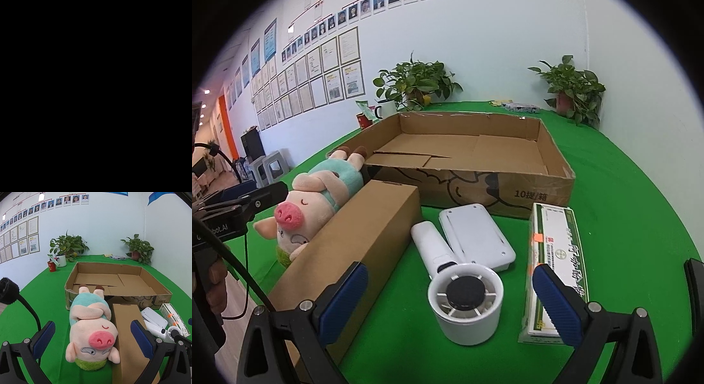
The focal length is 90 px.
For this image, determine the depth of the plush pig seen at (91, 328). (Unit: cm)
13.7
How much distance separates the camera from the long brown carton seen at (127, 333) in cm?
16.0
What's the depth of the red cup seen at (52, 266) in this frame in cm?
64.9
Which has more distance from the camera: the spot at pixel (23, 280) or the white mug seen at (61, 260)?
spot at pixel (23, 280)
